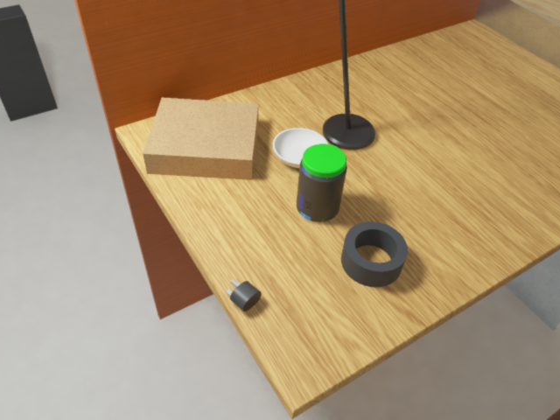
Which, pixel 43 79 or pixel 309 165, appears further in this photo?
pixel 43 79

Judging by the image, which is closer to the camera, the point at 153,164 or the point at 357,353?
the point at 357,353

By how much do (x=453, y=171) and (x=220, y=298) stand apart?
0.591 meters

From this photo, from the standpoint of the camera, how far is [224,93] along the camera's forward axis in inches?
49.09

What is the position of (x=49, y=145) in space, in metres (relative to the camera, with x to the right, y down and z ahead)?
(-1.069, -0.299, 2.346)

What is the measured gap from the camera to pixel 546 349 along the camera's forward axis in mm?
1737

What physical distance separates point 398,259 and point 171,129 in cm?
54.3

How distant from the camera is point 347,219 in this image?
3.238 feet

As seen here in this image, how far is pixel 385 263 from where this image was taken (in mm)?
856

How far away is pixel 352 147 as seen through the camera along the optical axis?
1117 millimetres

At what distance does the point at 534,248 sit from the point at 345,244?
0.383 metres

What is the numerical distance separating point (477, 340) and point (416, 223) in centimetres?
97.5

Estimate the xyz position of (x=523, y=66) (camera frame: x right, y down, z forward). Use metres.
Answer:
(0.694, -0.408, 1.409)

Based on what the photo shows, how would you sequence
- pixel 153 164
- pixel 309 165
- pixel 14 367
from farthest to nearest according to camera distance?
1. pixel 14 367
2. pixel 153 164
3. pixel 309 165

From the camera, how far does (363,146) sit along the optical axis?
112.4 centimetres

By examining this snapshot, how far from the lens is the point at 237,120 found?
3.584ft

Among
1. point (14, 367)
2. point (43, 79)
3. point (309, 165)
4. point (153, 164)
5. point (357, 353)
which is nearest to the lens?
point (357, 353)

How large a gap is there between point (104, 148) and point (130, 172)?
1199 mm

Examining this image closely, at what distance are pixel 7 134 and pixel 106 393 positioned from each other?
1.439m

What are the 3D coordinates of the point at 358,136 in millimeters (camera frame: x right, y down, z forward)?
(179, -169, 1136)

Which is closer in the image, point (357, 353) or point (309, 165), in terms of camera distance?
point (357, 353)

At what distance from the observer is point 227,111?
1112mm

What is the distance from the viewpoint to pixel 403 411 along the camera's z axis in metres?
1.571
